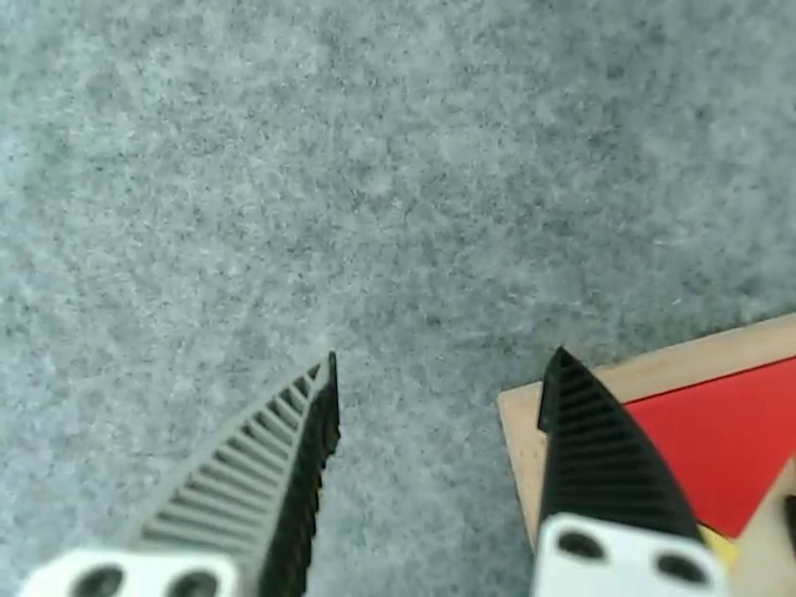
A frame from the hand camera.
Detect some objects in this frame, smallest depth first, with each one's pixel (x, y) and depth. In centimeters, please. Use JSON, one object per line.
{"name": "wooden puzzle board", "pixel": [740, 383], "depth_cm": 15.4}
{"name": "red triangle block", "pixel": [725, 440], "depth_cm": 15.5}

